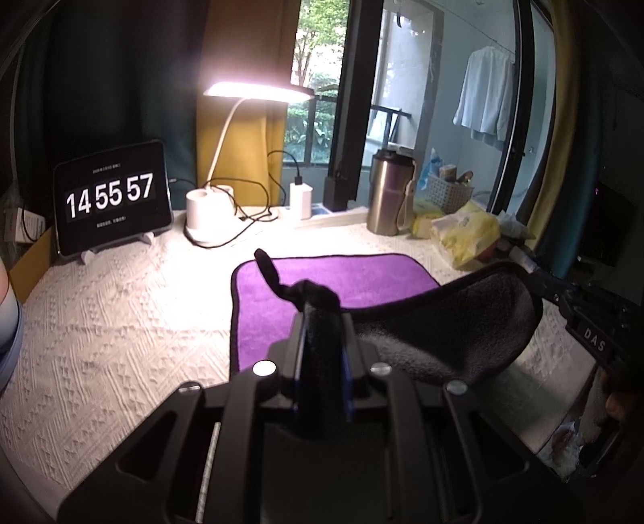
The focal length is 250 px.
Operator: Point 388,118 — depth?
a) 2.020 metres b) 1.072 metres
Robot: a) 2.020 metres
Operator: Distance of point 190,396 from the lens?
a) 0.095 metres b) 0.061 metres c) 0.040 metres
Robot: b) 0.061 metres
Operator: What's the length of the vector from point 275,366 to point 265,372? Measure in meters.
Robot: 0.005 metres
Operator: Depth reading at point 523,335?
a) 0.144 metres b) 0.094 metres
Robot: a) 0.144 metres
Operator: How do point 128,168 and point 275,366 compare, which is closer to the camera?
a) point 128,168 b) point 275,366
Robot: b) point 275,366
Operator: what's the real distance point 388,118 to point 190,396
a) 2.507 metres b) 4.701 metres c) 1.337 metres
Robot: a) 2.507 metres
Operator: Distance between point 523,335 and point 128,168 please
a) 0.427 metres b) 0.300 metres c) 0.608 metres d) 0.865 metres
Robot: c) 0.608 metres
